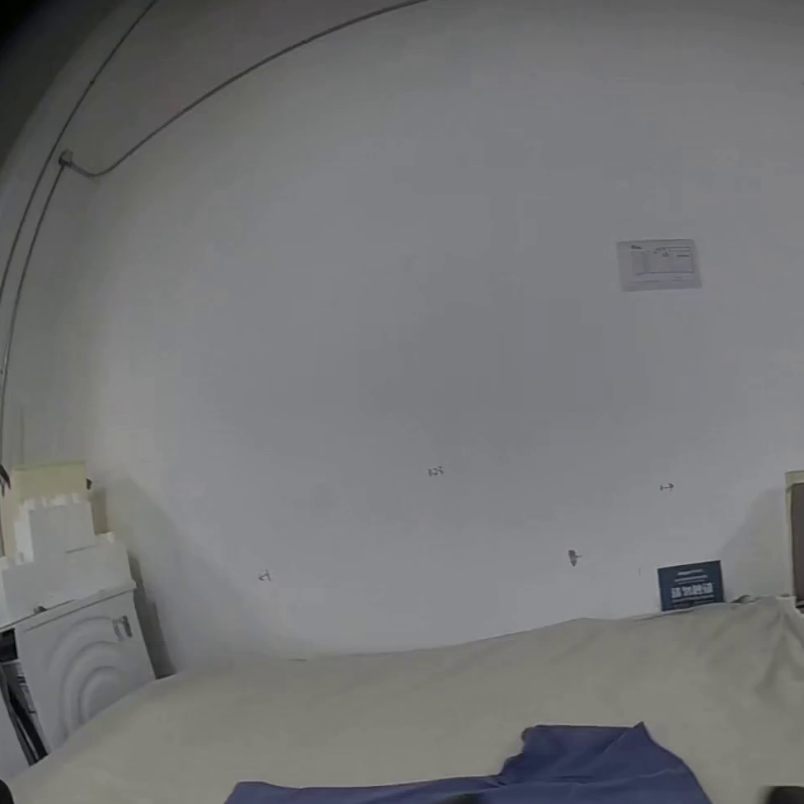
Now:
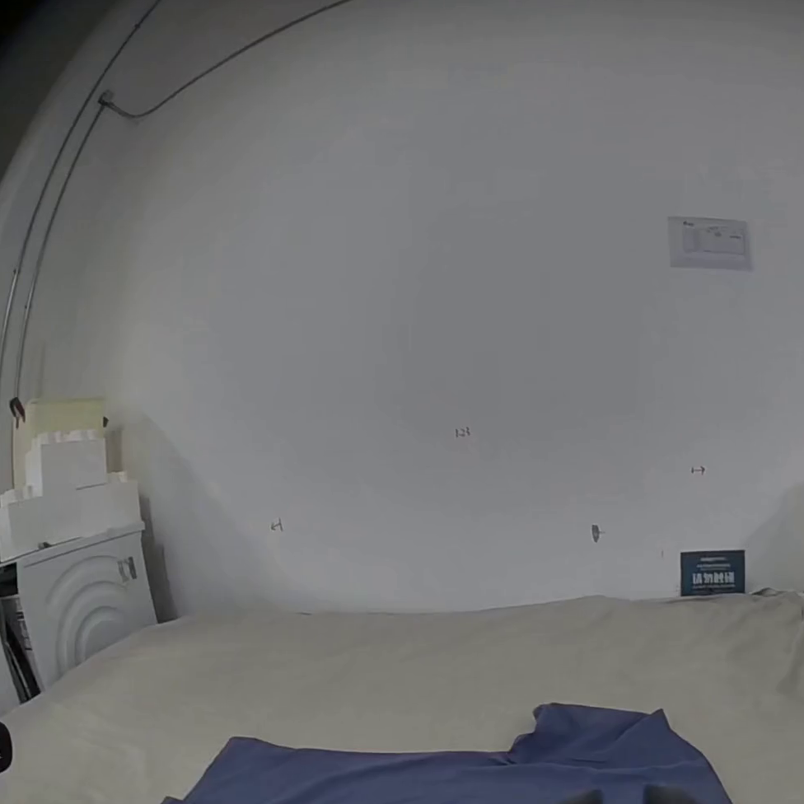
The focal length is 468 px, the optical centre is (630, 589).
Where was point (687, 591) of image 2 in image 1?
[668, 606]
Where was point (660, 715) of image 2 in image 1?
[641, 727]
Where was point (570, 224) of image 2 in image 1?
[522, 258]
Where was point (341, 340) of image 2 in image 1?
[311, 390]
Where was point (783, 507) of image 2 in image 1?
[754, 515]
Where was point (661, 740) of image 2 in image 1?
[643, 751]
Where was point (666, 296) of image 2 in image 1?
[620, 320]
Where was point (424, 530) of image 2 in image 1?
[407, 569]
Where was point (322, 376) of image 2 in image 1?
[296, 426]
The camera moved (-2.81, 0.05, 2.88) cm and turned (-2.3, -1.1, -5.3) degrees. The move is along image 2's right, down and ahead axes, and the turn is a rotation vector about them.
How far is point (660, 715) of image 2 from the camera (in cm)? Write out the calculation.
In image 1: (641, 727)
Lens distortion: small
With the camera's turn undone = (641, 727) rotated by (2.3, 1.1, 5.3) degrees = (638, 708)
Disparity in x = 638 - 660 = -22 px
Pixels from centre = 638 - 630 = 8 px
Depth = (focal length × move right - pixels from centre × move ahead) / disparity = (468 × (-2.81) - 8 × 2.88) / (-22) = (-1315.08 - 23.04) / (-22) = -1338.12 / (-22) = 60.8 cm
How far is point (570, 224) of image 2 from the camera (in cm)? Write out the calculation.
In image 1: (522, 258)
Lens distortion: too large to triangulate
Estimated depth ≈ 99.3 cm
